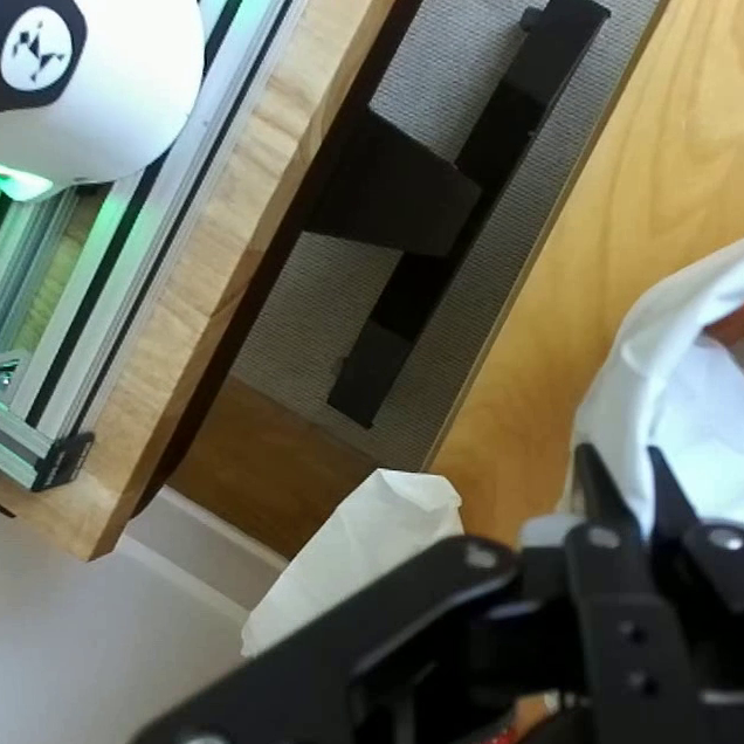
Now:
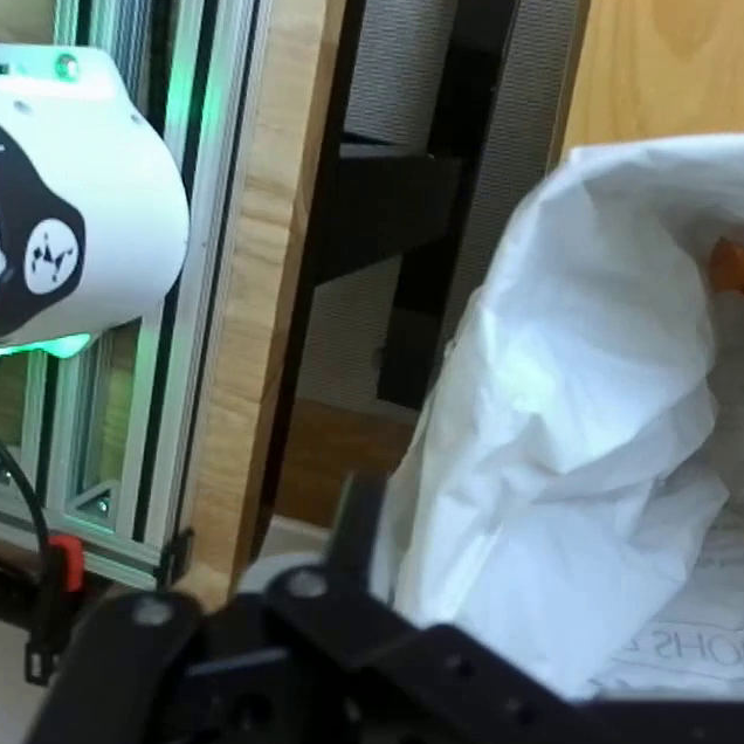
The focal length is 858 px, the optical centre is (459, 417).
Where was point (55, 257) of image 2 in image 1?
[42, 54]
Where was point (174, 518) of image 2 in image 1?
[78, 414]
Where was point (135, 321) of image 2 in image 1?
[105, 184]
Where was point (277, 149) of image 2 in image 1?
[312, 56]
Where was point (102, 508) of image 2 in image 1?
[3, 380]
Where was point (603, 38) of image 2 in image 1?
[676, 29]
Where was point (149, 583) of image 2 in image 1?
[27, 475]
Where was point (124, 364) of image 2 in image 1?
[78, 235]
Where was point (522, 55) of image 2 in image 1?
[565, 115]
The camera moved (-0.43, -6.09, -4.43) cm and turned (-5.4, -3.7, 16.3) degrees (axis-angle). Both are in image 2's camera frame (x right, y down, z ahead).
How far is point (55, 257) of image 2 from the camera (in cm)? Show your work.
In image 1: (42, 54)
Lens distortion: small
With the camera's turn undone = (42, 54) rotated by (5.4, 3.7, -16.3) degrees = (-2, 97)
Shift in y = 97 - 257 = -160 px
Pixels from centre = 97 - 417 = -320 px
Depth = (focal length · move down - pixels from centre · move ahead) / shift = (858 · (-6.09) - (-320) · (-4.43)) / (-160) = (-5225.22 - 1417.6) / (-160) = -6642.82 / (-160) = 41.5 cm
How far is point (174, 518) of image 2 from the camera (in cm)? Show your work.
In image 1: (78, 414)
Lens distortion: small
With the camera's turn undone = (78, 414) rotated by (5.4, 3.7, -16.3) degrees = (145, 432)
Shift in y = 432 - 518 = -86 px
Pixels from centre = 432 - 417 = 15 px
Depth = (focal length · move down - pixels from centre · move ahead) / shift = (858 · (-6.09) - 15 · (-4.43)) / (-86) = (-5225.22 - (-66.45)) / (-86) = -5158.77 / (-86) = 60.0 cm
